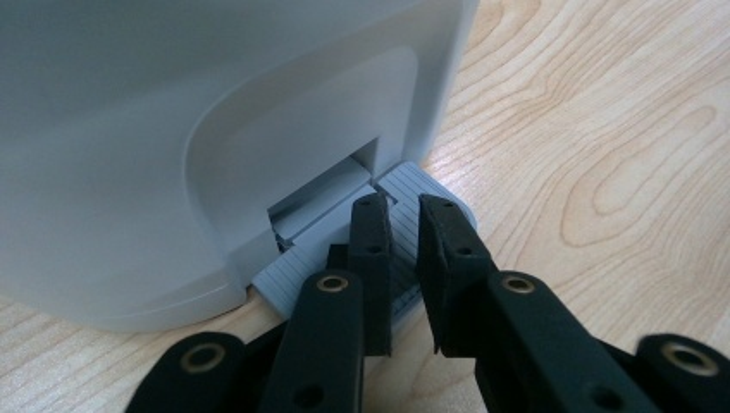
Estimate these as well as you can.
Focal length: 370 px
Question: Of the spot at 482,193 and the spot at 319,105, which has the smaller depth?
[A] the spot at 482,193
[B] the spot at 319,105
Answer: [B]

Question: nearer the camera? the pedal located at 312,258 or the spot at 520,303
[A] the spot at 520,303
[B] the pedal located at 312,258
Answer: [A]

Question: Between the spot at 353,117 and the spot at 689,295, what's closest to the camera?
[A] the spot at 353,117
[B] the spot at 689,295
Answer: [A]

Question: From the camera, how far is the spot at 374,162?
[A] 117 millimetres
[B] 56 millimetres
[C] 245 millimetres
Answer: [A]

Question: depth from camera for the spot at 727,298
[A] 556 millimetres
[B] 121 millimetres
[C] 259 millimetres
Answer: [B]

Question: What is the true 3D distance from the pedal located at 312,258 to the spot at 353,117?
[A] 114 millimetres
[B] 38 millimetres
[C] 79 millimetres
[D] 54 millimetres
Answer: [B]

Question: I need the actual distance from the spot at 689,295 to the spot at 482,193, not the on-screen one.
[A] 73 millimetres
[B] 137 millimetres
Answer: [A]

